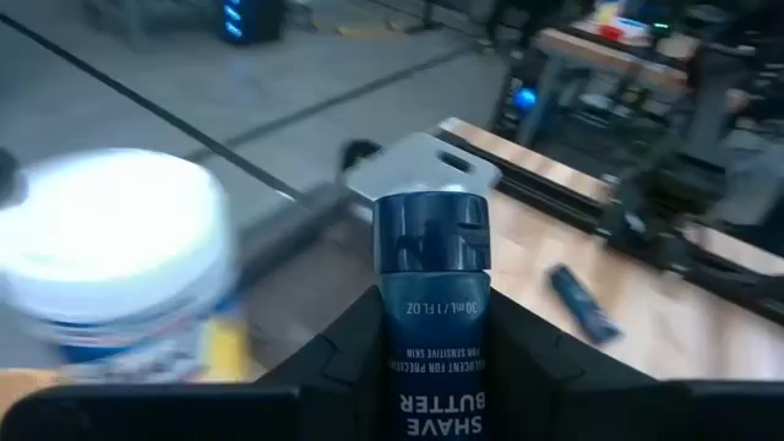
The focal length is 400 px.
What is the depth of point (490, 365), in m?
0.08
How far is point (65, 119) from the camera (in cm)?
208.7
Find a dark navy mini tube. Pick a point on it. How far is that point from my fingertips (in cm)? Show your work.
Where the fingertips would meet: at (431, 293), depth ≈ 11.0 cm
Dark navy mini tube: at (431, 224), depth ≈ 8.7 cm
Ahead = object depth - fingertip depth = 8.7 - 11.0 = -2.3 cm
Right of the fingertips ≈ -0.2 cm
Down from the fingertips ≈ -1.9 cm
Total distance = sqrt(ahead^2 + right^2 + down^2) = sqrt((-2.3)^2 + (-0.2)^2 + (-1.9)^2) = 3.0 cm
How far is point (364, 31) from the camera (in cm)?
414.5
